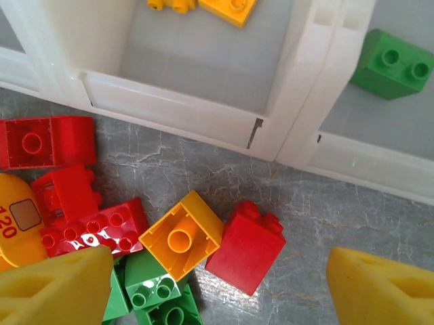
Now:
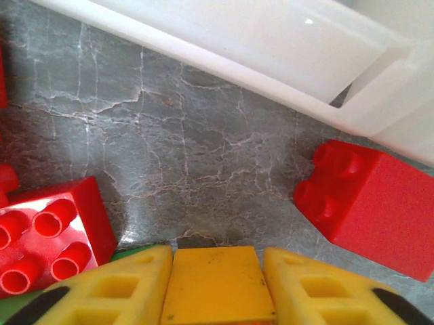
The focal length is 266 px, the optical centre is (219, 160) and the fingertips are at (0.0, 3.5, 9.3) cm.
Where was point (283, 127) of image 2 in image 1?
[242, 160]
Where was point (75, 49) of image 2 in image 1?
[127, 130]
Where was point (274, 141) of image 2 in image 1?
[238, 168]
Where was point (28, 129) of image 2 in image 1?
[105, 173]
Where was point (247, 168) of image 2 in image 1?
[224, 186]
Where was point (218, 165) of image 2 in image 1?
[207, 185]
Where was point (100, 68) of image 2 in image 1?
[139, 138]
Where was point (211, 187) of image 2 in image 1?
[205, 198]
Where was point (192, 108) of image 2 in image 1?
[188, 154]
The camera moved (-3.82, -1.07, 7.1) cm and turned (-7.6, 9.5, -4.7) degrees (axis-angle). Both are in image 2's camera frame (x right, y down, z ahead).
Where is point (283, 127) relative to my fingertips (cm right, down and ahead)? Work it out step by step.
Same point in image 1: (242, 160)
Lens distortion: small
Corrected for the turn = (242, 160) rotated by (7.6, -9.5, 4.7) degrees = (199, 125)
Shift in x = 199 − 283 = -84 px
Pixels from centre = 199 − 219 = -20 px
Depth = (focal length × move right − pixels from centre × move ahead) ÷ shift = (266 × (-3.82) − (-20) × 7.1) ÷ (-84) = (-1016.12 − (-142)) ÷ (-84) = -874.12 ÷ (-84) = 10.4 cm
Right of the camera = (x − centre x) × depth ÷ focal length = (283 − 219) × 10.4 ÷ 266 = 2.5 cm
Down from the camera = (y − centre y) × depth ÷ focal length = (127 − 160) × 10.4 ÷ 266 = -1.3 cm
From the fingertips = (right, down, depth) − fingertips = (2.5, -1.3, 10.4) − (0.0, 3.5, 9.3) = (2.5, -4.8, 1.1) cm
Between the fingers? no
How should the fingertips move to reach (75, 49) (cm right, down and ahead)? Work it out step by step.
Same point in image 1: (127, 130)
Lens distortion: small
Corrected for the turn = (127, 130) rotated by (7.6, -9.5, 4.7) degrees = (75, 79)
Shift in y = 79 − 49 = 30 px
Pixels from centre = 79 − 160 = -81 px
Depth = (focal length × move down − pixels from centre × move ahead) ÷ shift = (266 × (-1.07) − (-81) × 7.1) ÷ 30 = (-284.62 − (-575.1)) ÷ 30 = 290.48 ÷ 30 = 9.7 cm
Right of the camera = (x − centre x) × depth ÷ focal length = (75 − 219) × 9.7 ÷ 266 = -5.3 cm
Down from the camera = (y − centre y) × depth ÷ focal length = (49 − 160) × 9.7 ÷ 266 = -4.0 cm
From the fingertips = (right, down, depth) − fingertips = (-5.3, -4.0, 9.7) − (0.0, 3.5, 9.3) = (-5.3, -7.5, 0.4) cm
Between the fingers? no
